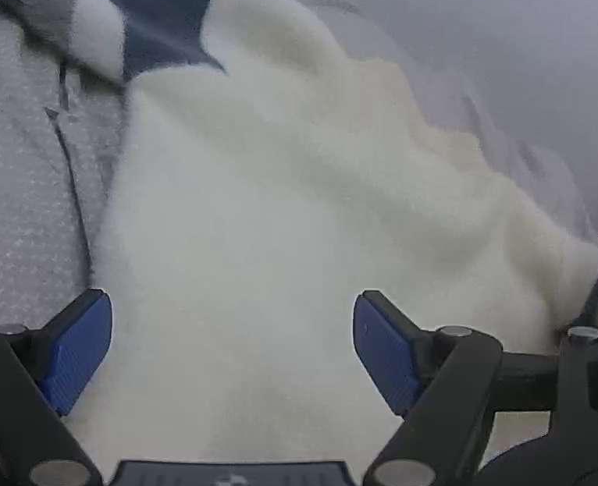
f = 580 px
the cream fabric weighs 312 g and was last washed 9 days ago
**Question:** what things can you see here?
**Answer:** a big piece of cream fabric with a dark blue part, some grey textured fabric, a pale grey surface and a black gripper with blue pads.

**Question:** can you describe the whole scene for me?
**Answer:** a black gripper with blue finger pads is open above a soft, fuzzy cream cloth that fills most of the view. there's a dark blue section at the top, grey textured fabric on the left and a plain pale grey area at the upper right.

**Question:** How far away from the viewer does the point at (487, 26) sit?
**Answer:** 114.3 centimeters

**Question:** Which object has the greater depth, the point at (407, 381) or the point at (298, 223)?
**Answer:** the point at (298, 223)

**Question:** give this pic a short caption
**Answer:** gripper over soft cream fabric

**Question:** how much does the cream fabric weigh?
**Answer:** 312 g

